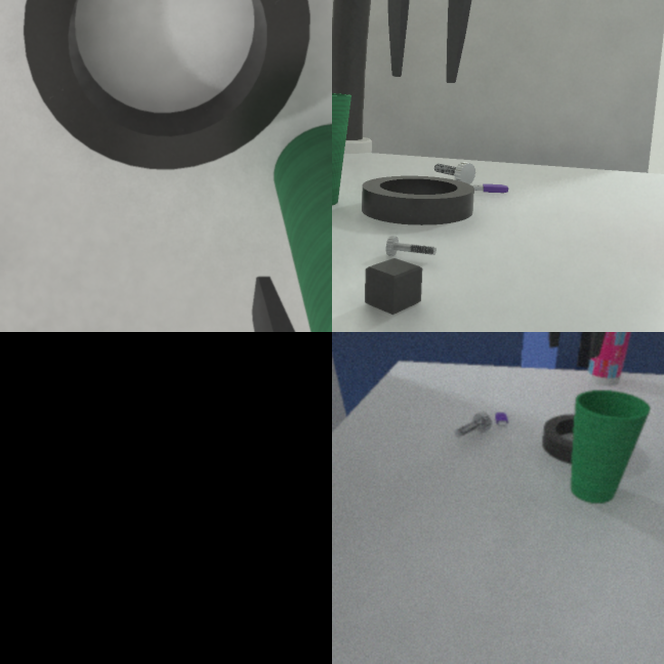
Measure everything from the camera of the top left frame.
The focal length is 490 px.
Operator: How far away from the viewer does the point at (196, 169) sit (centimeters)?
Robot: 25 cm
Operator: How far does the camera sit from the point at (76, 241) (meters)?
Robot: 0.27 m
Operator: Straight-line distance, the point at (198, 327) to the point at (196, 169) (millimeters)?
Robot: 116 mm
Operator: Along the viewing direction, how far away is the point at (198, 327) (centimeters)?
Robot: 31 cm
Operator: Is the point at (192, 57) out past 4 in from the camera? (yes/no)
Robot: yes
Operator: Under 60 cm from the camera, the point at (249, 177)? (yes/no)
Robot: yes
